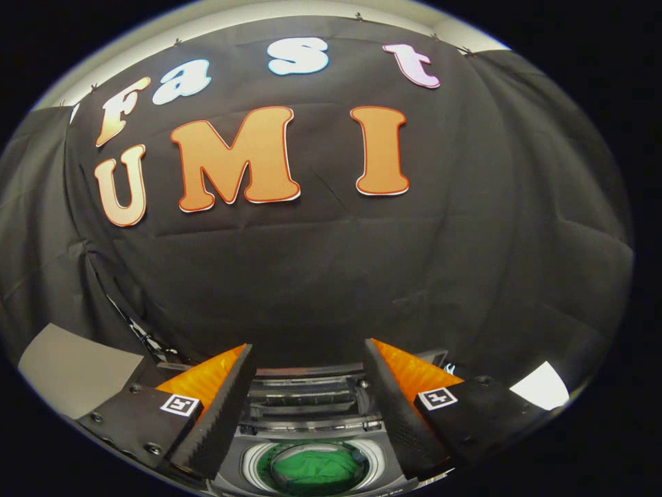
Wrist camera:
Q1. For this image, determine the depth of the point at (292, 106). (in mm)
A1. Around 539 mm.

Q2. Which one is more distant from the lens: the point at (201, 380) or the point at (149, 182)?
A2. The point at (149, 182).

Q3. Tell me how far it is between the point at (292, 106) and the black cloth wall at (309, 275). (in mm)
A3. Around 629 mm.

